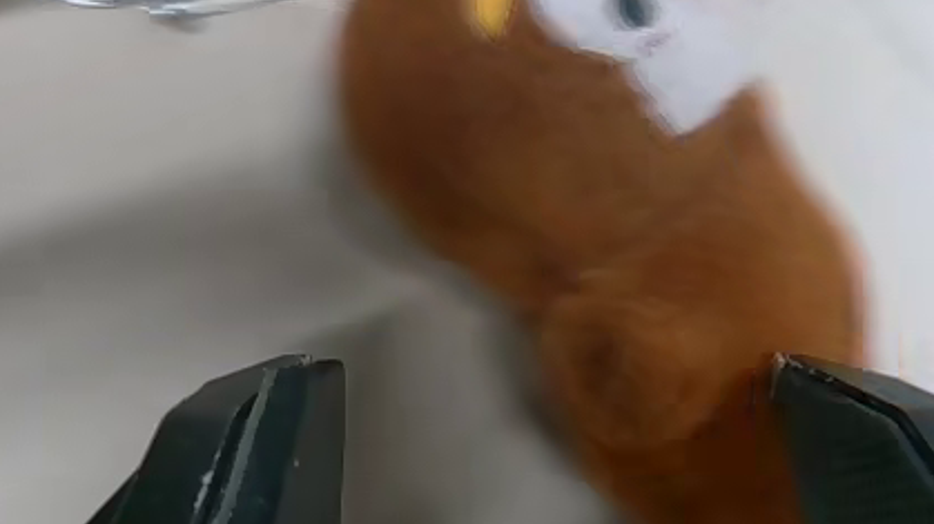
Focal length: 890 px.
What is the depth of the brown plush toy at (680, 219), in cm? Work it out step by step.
Physical size ≈ 4.3 cm
Endpoints: (532, 329), (779, 147)
Size in the image = √((779 - 532)² + (329 - 147)²) = 307 px
Depth = focal length · physical size / size in the image = 890 · 4.3 / 307 = 12.5 cm
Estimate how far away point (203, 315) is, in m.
0.114
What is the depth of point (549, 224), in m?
0.112
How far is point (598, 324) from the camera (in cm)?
10.9
